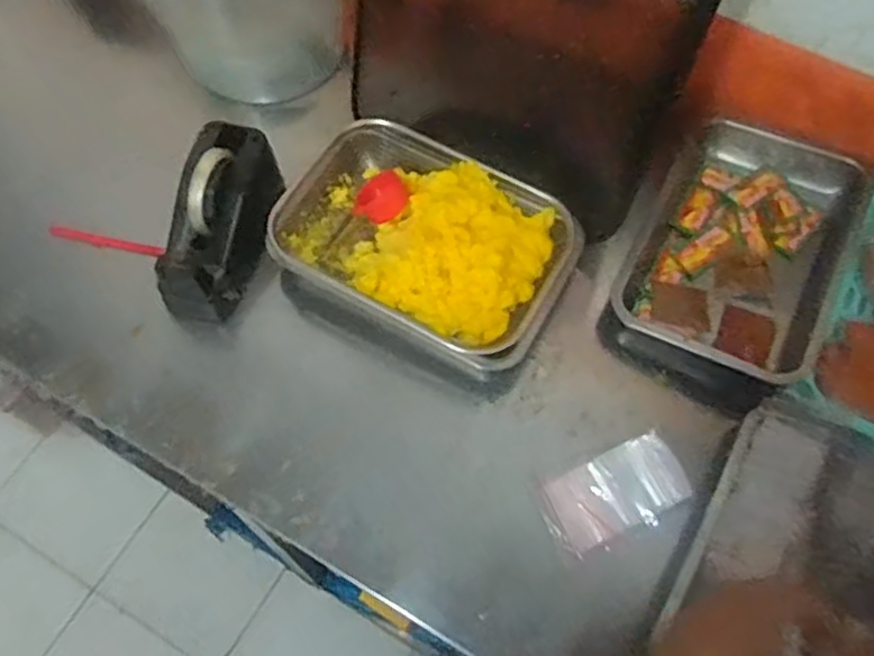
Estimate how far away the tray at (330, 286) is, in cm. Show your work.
Endpoints: (301, 177), (553, 309)
True size: about 31.0 cm
Size in the image = sqrt((553 - 301)^2 + (309 - 177)^2) = 284 px
Focal length: about 760 px
Depth = focal length * true size / size in the image = 760 * 31.0 / 284 = 83.0 cm
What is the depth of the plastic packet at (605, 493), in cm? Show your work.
Endpoints: (549, 531), (682, 465)
True size: about 14.2 cm
Size in the image = sqrt((682 - 549)^2 + (531 - 465)^2) = 148 px
Depth = focal length * true size / size in the image = 760 * 14.2 / 148 = 72.9 cm
